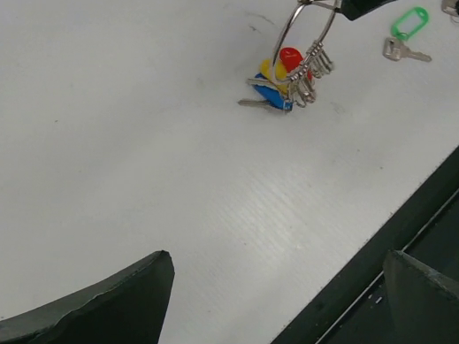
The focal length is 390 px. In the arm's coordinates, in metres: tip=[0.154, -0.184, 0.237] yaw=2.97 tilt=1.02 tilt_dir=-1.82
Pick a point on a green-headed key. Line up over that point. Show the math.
Green-headed key: pixel (408, 23)
Going straight down, the gripper lands at: (254, 263)
Error right in the image: about 0.161 m
Error up in the image: about 0.256 m
Image right, in the arm's axes = (cos(yaw), sin(yaw)) = (cos(2.97), sin(2.97)) = (-0.985, 0.171)
Image up, in the arm's axes = (-sin(yaw), cos(yaw)) = (-0.171, -0.985)
Move = error right * image right + error up * image up = 0.161 * (-0.985, 0.171) + 0.256 * (-0.171, -0.985) = (-0.202, -0.225) m
Target = tip + move = (0.154, -0.184) + (-0.202, -0.225) = (-0.048, -0.409) m
Distance to move = sqrt((-0.202)^2 + (-0.225)^2) = 0.302 m
Lined up to begin with (within 0.02 m)? 0.302 >= 0.02, so no
